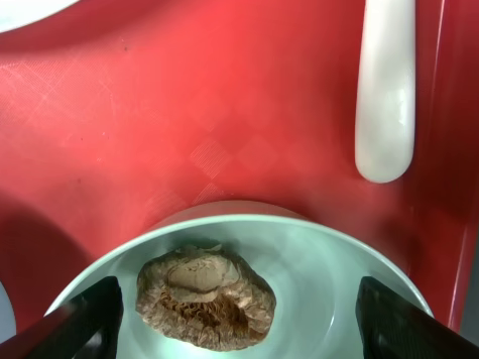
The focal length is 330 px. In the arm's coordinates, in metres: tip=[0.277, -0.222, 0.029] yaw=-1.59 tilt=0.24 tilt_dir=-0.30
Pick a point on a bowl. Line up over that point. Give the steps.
Bowl: at (313, 262)
Going straight down, the gripper lands at: (238, 284)
Error right in the image ≈ 0.031 m
Error up in the image ≈ -0.007 m (measured in the arm's xy plane; from this camera angle, the point appears above the landing spot)
Image right, in the arm's axes = (cos(yaw), sin(yaw)) = (cos(-1.59), sin(-1.59)) = (-0.019, -1.000)
Image up, in the arm's axes = (-sin(yaw), cos(yaw)) = (1.000, -0.019)
Move = error right × image right + error up × image up = 0.031 × (-0.019, -1.000) + (-0.007) × (1.000, -0.019) = (-0.008, -0.031) m
Goal = tip + move = (0.277, -0.222) + (-0.008, -0.031) = (0.269, -0.253) m
Length of the move = √((-0.008)² + (-0.031)²) = 0.032 m
Lined up before the move (within 0.02 m)? 0.032 ≥ 0.02, so no
